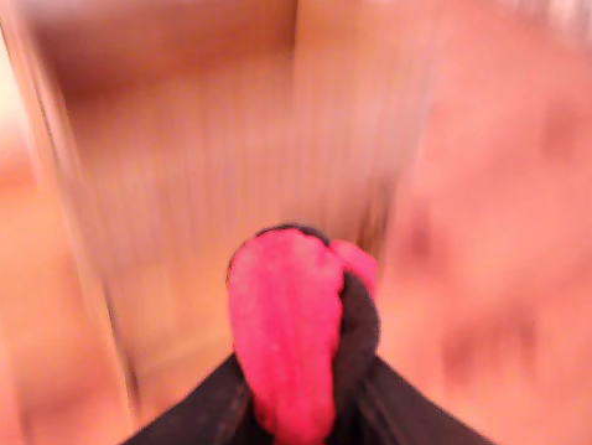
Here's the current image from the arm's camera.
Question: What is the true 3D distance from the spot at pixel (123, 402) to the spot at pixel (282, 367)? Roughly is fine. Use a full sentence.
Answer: The actual distance between the spot at pixel (123, 402) and the spot at pixel (282, 367) is close to 28 centimeters.

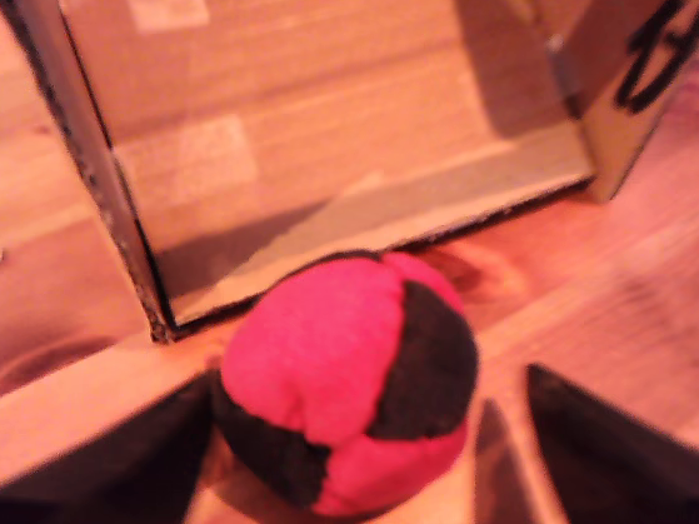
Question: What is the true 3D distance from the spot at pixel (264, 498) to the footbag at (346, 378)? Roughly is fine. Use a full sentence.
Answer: The actual distance between the spot at pixel (264, 498) and the footbag at (346, 378) is close to 5 centimeters.

